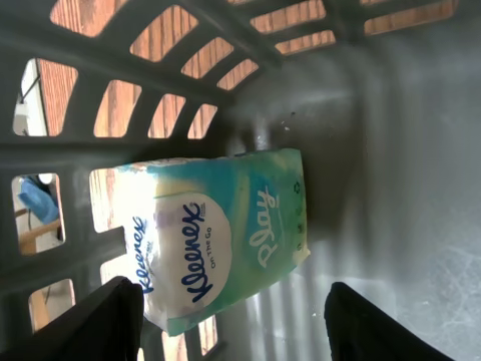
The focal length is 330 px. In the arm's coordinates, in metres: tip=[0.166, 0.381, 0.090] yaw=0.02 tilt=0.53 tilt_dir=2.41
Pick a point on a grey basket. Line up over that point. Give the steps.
Grey basket: pixel (433, 150)
Where the gripper would land: (248, 278)
Gap right in the image ≈ 0.059 m
Gap up in the image ≈ 0.043 m
Image right, in the arm's axes = (cos(yaw), sin(yaw)) = (cos(0.02), sin(0.02)) = (1.000, 0.020)
Image up, in the arm's axes = (-sin(yaw), cos(yaw)) = (-0.020, 1.000)
Move = gap right · image right + gap up · image up = 0.059 · (1.000, 0.020) + 0.043 · (-0.020, 1.000) = (0.058, 0.044) m
Target = tip + move = (0.166, 0.381) + (0.058, 0.044) = (0.224, 0.425) m
Length of the move = √(0.058² + 0.044²) = 0.073 m
Lined up already (within 0.02 m)? 0.073 ≥ 0.02, so no
